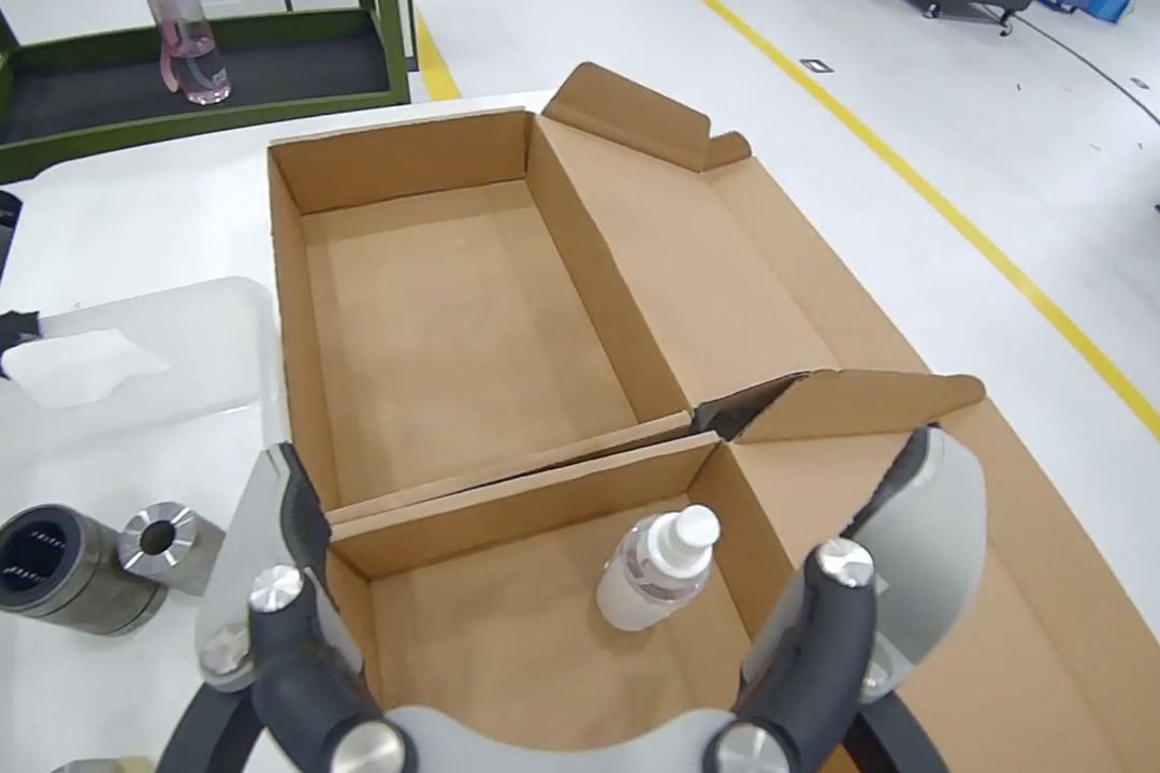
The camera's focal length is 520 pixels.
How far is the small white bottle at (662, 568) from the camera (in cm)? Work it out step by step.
Actual size ≈ 4.0 cm
Opposite edges: (620, 540), (699, 593)
Size in the image = √((699 − 620)² + (593 − 540)²) = 95 px
Depth = focal length × actual size ÷ size in the image = 520 × 4.0 ÷ 95 = 21.9 cm
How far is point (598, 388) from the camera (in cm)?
37.7
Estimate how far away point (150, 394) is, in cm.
31.5
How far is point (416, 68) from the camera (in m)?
1.693
